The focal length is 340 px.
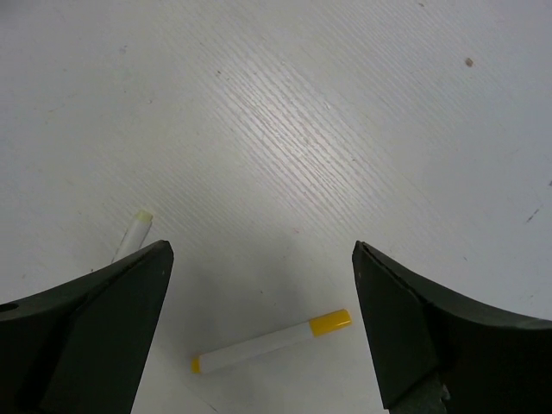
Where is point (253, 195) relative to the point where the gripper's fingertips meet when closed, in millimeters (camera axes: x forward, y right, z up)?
(101, -11, 29)

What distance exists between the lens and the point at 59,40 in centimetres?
24.0

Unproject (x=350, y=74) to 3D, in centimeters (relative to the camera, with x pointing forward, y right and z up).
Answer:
(24.9, 5.5, 10.2)

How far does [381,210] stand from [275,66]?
133mm

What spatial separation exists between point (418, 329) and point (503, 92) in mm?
249

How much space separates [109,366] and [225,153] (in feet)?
0.576

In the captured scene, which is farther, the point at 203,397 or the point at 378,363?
the point at 203,397

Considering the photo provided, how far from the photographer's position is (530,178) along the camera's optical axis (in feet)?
0.847

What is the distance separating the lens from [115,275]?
0.335 ft

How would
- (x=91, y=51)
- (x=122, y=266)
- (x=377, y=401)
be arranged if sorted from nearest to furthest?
(x=122, y=266) → (x=91, y=51) → (x=377, y=401)

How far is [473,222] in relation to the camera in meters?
0.258

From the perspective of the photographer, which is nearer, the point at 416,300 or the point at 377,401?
the point at 416,300

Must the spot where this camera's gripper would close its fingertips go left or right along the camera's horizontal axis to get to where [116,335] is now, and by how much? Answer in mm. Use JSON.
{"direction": "left", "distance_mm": 41}

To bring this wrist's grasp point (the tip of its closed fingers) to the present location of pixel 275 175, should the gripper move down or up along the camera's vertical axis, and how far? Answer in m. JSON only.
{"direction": "up", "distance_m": 0.044}

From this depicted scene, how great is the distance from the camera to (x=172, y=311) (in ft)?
0.826

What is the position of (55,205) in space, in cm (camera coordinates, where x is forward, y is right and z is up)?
(24.5, -16.2, 0.5)

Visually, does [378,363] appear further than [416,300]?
Yes

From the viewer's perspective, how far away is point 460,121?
0.254m

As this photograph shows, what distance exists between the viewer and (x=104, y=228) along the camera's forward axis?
0.811 ft

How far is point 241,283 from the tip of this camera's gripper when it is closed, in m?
0.112

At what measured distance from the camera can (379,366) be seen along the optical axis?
0.381 ft

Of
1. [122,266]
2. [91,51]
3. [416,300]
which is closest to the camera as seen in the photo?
[416,300]

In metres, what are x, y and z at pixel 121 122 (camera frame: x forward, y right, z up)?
(0.244, -0.113, 0.066)

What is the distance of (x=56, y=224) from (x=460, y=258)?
0.305 metres

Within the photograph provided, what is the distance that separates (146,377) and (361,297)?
0.647ft

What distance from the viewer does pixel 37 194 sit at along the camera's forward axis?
0.801 feet

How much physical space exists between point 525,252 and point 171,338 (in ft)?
0.923
